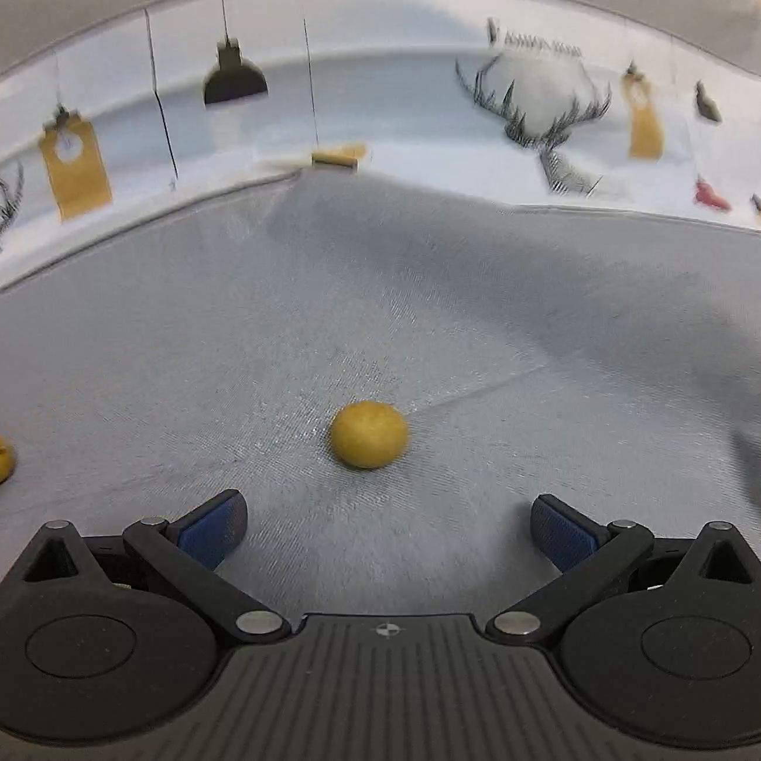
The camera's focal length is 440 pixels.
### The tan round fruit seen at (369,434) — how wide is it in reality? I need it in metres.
0.028 metres.

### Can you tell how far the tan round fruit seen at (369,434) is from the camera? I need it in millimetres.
153 millimetres.

